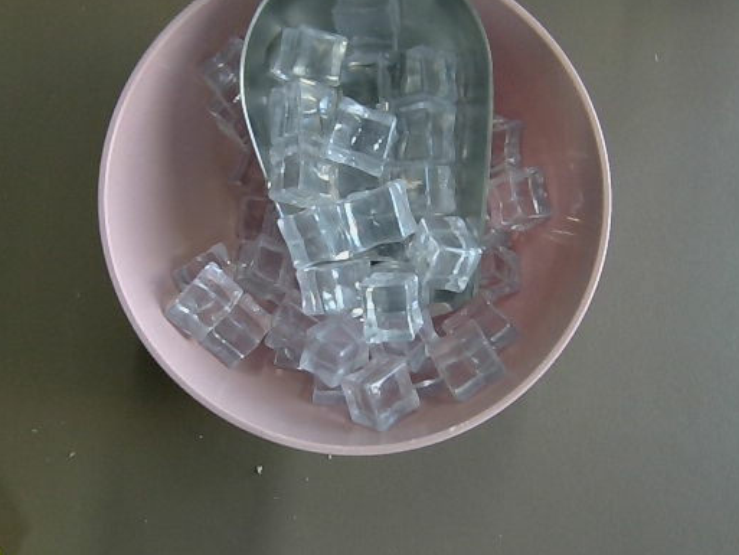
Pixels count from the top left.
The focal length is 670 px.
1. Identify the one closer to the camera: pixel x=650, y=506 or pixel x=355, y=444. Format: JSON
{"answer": "pixel x=355, y=444"}
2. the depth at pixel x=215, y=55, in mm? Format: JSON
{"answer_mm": 291}
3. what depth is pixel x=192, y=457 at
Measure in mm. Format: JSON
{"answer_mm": 343}
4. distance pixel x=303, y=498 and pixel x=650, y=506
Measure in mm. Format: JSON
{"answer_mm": 180}
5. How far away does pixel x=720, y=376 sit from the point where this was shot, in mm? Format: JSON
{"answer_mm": 354}
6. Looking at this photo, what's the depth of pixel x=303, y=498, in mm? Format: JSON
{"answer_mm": 343}
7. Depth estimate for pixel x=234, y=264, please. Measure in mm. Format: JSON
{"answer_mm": 312}
